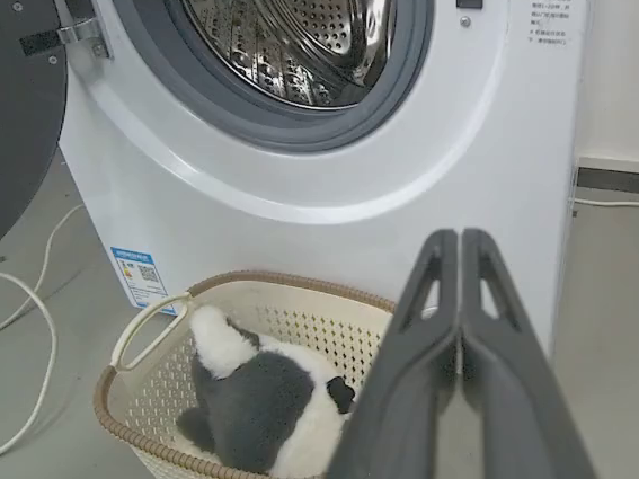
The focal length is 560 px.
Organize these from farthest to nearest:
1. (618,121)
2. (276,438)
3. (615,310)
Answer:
(618,121) > (615,310) > (276,438)

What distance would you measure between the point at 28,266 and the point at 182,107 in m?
0.612

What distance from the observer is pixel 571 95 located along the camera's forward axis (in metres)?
0.417

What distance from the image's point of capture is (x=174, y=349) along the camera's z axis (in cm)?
69.4

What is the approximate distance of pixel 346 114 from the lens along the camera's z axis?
556 millimetres

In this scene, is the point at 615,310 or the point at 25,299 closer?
the point at 615,310

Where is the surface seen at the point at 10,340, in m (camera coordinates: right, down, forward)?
(-0.451, 0.149, 0.944)

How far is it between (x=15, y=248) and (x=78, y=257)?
0.154 metres

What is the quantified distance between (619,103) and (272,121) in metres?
0.644

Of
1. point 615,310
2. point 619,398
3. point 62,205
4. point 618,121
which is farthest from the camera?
point 62,205

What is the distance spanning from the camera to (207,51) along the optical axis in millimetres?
674

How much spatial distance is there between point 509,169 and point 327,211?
0.721 ft

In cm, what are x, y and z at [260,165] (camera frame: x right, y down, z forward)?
(-6.3, -8.4, 64.5)

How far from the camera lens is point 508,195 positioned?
499 millimetres

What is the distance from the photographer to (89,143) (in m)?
0.723

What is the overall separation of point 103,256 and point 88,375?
0.986ft

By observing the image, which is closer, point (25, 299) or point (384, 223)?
point (384, 223)

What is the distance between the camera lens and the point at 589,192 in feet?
3.265

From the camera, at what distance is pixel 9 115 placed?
602 mm

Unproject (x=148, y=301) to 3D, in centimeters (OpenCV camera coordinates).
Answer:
(-23.9, 8.7, 87.6)

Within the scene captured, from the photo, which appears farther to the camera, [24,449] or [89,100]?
[24,449]

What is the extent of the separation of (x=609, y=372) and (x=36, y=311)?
0.876 m

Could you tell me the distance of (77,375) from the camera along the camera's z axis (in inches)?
33.48
